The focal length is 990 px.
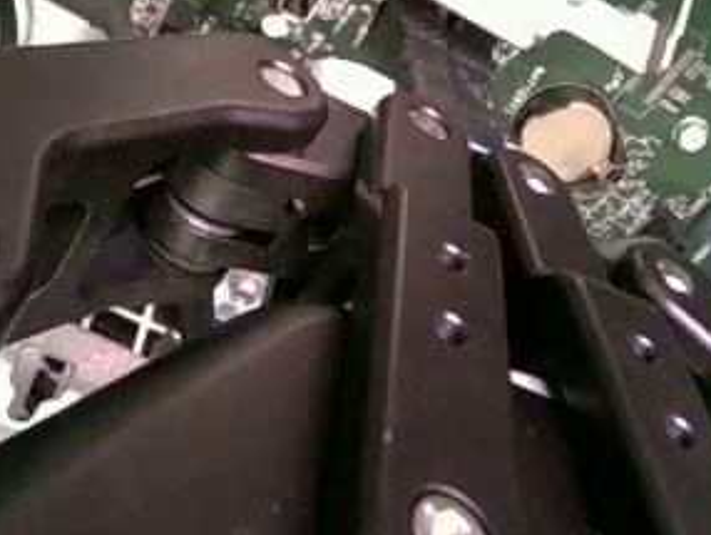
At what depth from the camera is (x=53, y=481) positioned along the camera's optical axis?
63 mm

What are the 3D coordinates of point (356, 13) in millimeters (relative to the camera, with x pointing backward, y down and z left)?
(-195, -51, 0)

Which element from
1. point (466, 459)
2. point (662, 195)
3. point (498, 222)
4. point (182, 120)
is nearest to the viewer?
point (466, 459)

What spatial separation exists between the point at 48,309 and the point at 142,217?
17 millimetres

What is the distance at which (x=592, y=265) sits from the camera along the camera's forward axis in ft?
0.379

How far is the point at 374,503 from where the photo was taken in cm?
6.5

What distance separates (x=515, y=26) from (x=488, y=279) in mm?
56

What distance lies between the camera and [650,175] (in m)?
0.218

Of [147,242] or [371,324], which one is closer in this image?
[371,324]

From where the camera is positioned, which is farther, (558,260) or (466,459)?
(558,260)

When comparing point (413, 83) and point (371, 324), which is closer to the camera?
point (371, 324)

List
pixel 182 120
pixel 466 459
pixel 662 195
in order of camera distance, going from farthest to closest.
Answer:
pixel 662 195, pixel 182 120, pixel 466 459

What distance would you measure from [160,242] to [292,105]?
0.070 feet

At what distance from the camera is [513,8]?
13.7 cm

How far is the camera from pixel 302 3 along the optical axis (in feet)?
0.594

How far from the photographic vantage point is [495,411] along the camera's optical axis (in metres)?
0.078

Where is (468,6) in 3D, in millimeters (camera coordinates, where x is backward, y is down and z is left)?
(-136, -37, -16)

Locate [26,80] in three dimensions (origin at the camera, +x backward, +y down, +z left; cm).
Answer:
(-9.0, -1.7, 3.1)

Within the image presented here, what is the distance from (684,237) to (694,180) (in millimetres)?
15

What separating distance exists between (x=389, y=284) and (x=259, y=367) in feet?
0.045

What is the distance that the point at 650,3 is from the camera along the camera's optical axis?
19.2 cm

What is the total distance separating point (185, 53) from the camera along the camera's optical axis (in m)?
0.108
